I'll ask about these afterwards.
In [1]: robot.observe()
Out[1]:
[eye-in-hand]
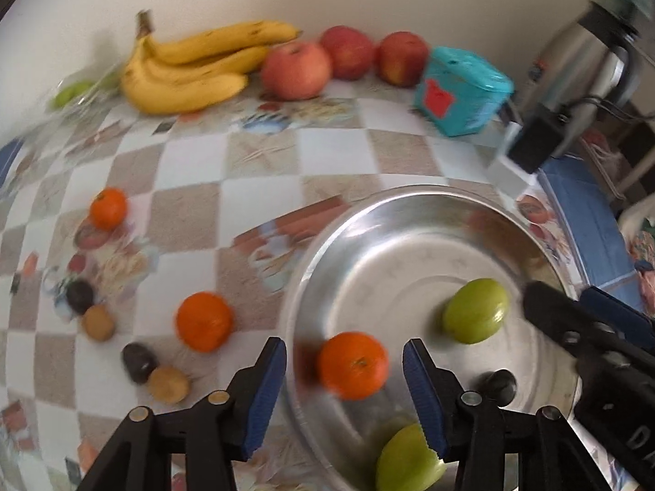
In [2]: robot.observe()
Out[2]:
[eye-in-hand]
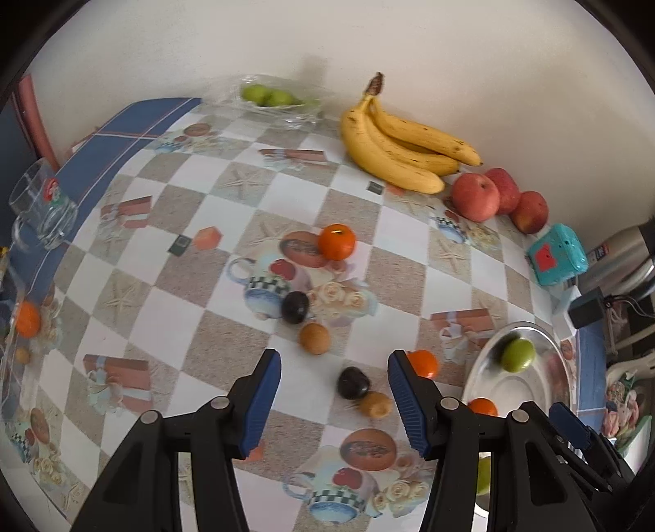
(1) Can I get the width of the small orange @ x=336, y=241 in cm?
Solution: 3.6 cm
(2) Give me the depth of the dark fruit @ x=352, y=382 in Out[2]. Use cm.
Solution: 18.6 cm
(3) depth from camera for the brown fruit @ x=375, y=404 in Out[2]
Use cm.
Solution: 17.9 cm
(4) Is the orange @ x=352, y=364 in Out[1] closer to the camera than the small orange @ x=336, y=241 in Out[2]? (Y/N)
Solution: Y
